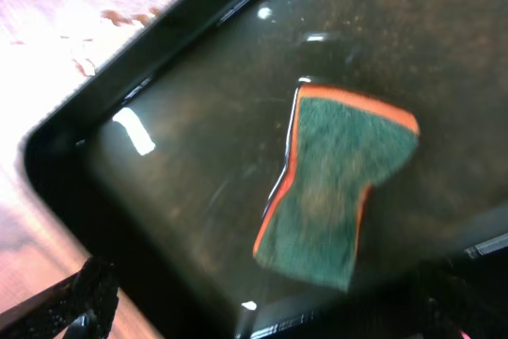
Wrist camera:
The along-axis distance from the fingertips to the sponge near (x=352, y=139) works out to 5.0 cm.
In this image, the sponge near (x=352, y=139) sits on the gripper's right.
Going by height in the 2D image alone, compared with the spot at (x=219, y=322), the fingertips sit higher.
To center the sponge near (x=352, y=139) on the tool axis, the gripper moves 3.8 cm right and 2.8 cm up.
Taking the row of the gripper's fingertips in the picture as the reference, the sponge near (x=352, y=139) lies above it.
